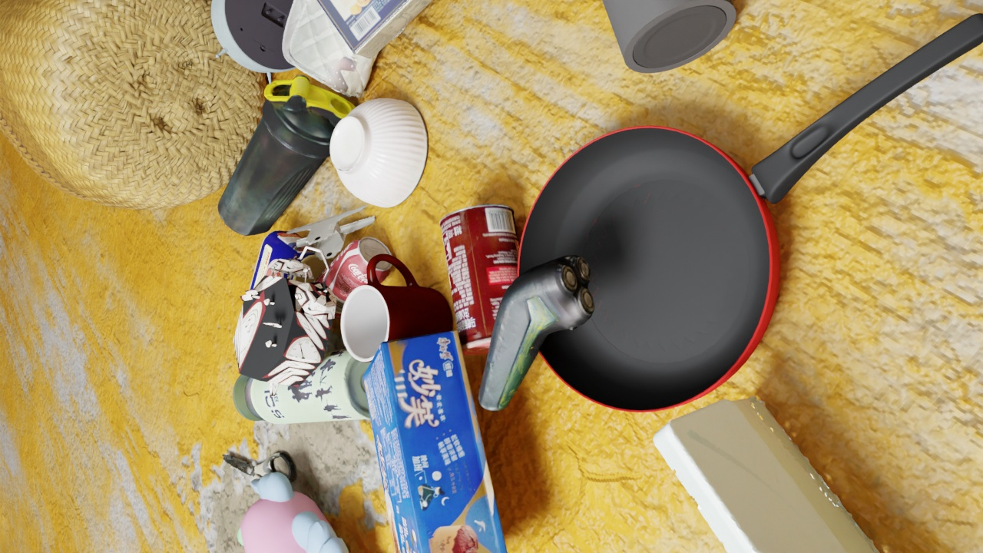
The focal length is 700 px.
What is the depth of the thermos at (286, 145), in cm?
84.1
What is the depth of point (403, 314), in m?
0.658
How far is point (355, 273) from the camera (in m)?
0.740
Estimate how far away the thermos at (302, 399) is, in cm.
79.6
